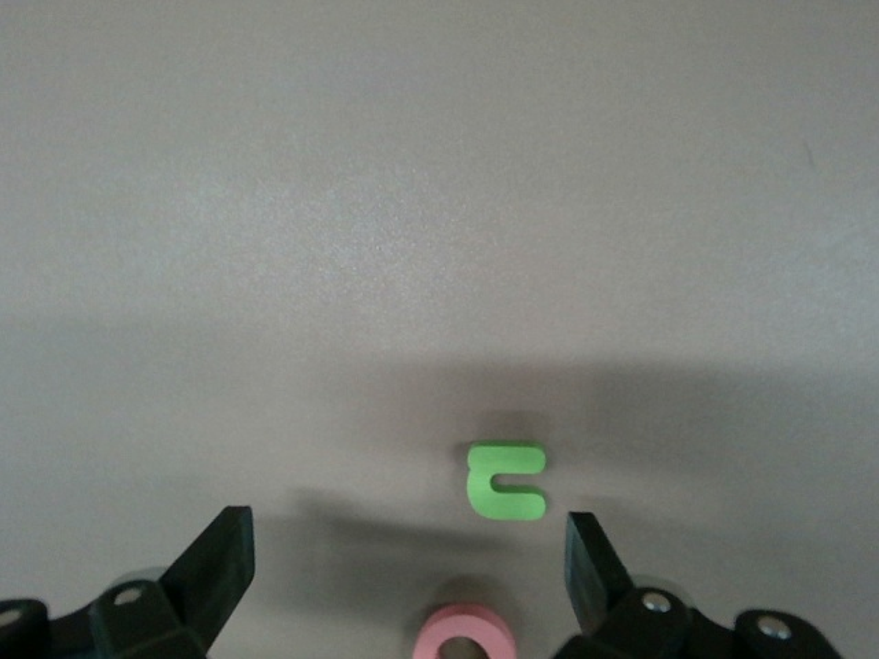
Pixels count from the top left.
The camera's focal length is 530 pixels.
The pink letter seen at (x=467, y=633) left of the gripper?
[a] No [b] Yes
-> [a]
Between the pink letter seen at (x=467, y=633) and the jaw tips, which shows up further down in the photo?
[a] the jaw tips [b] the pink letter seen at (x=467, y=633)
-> [b]
